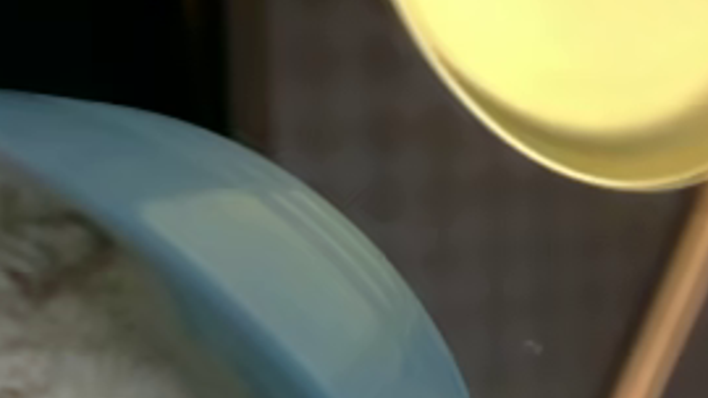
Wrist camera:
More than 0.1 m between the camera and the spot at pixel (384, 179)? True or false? true
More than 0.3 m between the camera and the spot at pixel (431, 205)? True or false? false
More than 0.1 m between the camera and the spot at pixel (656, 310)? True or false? true
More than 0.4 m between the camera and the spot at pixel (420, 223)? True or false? false
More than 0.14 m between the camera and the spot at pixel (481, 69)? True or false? true
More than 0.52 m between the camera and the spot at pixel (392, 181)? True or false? false
